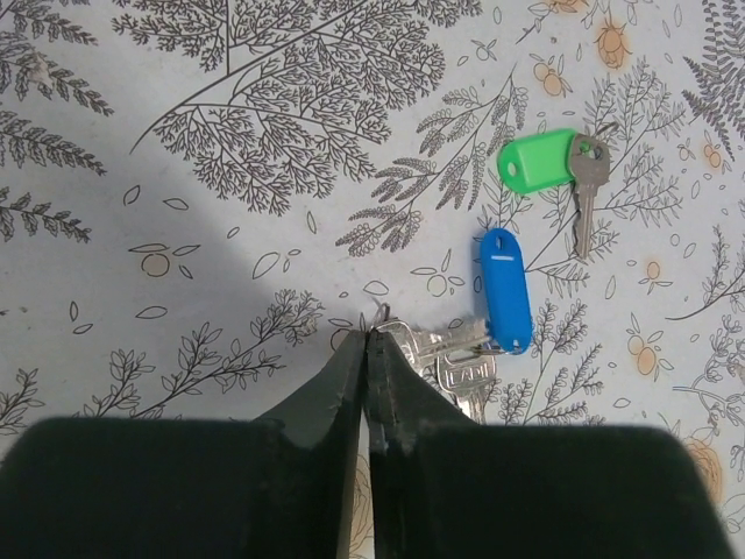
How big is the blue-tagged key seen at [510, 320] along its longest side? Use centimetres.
Approximately 4.8 centimeters.
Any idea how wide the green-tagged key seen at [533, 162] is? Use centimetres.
Approximately 2.2 centimeters.
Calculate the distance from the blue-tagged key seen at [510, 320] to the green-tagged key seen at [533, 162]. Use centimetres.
Approximately 6.7 centimeters.
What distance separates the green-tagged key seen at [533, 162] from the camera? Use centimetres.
Approximately 18.6 centimeters.
